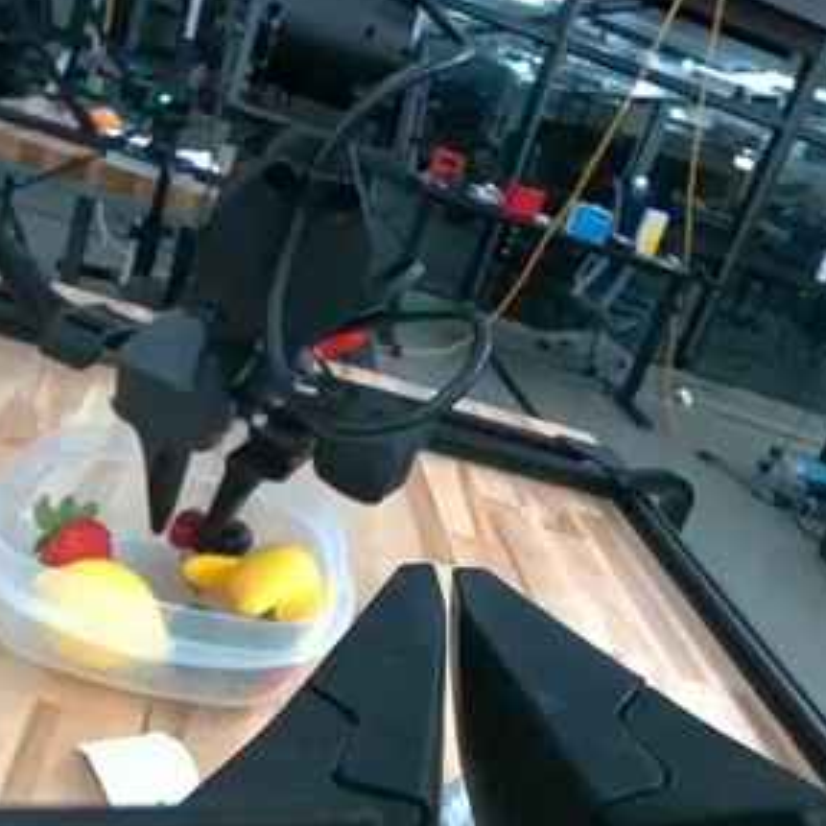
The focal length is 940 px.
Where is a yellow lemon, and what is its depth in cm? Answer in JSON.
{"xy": [105, 597], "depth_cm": 38.3}
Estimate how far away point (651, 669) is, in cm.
56.7
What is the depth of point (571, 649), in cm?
8.2
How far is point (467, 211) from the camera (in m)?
3.861
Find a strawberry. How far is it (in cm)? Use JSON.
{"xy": [73, 536], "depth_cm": 42.1}
